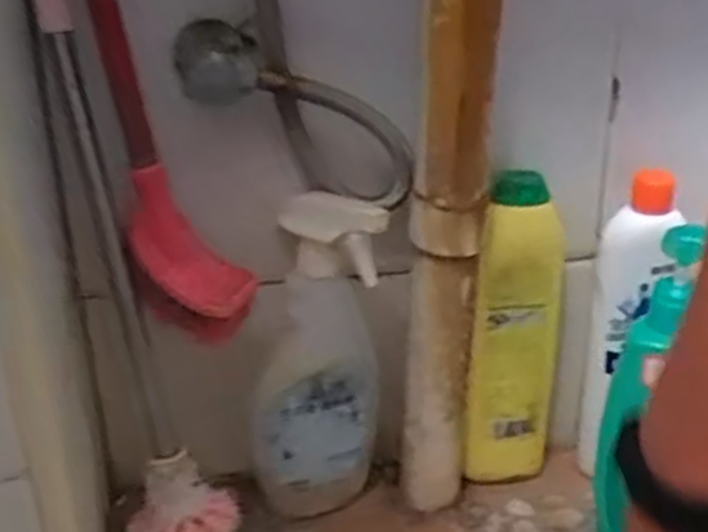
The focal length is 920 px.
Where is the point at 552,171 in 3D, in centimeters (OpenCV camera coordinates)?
(14.7, -7.0, 67.4)

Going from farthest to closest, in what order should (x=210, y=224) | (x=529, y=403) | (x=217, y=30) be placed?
(x=529, y=403) → (x=210, y=224) → (x=217, y=30)

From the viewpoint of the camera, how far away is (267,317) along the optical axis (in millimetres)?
681

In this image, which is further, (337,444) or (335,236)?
(337,444)

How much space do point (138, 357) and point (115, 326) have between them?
3.0 centimetres

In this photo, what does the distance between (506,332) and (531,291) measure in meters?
0.04

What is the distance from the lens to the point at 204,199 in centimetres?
63.6

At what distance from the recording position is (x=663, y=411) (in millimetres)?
259

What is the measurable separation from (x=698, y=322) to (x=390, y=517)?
1.662 ft

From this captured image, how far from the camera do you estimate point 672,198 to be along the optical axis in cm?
64.2

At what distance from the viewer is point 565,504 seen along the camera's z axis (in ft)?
2.37

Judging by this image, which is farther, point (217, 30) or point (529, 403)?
point (529, 403)

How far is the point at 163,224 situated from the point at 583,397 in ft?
1.25

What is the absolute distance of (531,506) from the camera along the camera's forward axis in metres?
0.72

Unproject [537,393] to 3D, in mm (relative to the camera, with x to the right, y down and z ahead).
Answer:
(144, 100, 719)

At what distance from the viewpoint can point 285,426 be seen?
671 millimetres

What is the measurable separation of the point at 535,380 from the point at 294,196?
245 millimetres

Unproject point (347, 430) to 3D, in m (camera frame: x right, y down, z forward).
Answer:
(-0.005, 0.123, 0.687)

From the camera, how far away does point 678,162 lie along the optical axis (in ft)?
2.11

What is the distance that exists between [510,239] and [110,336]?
29.2 cm

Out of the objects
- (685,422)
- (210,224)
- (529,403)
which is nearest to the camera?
(685,422)

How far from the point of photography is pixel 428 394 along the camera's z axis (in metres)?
0.68

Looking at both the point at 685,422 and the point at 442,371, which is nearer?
the point at 685,422
